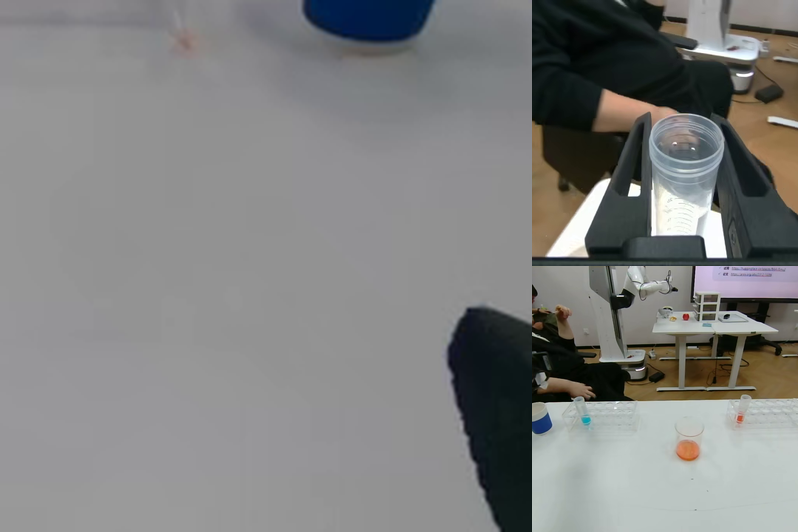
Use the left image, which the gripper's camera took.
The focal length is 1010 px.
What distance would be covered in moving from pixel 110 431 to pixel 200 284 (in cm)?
8.1

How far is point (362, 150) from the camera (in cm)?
46.0

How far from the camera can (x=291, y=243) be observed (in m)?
0.398

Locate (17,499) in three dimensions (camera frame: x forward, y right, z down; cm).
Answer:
(27.6, -6.9, 6.6)

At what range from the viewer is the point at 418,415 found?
338mm

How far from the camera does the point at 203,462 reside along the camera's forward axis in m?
0.303

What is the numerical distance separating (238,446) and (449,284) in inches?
4.74

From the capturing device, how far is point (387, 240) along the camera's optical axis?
1.348ft

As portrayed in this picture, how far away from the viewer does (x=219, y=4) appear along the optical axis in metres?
0.558

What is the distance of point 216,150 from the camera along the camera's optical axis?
442mm

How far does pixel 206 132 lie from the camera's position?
453mm

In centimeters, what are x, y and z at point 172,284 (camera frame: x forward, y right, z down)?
(36.7, -3.4, 0.7)

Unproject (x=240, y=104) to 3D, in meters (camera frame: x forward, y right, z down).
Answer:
(0.477, -0.014, -0.072)

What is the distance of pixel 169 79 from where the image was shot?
0.486 meters

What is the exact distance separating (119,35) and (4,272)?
0.196 meters

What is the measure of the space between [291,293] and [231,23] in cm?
21.5
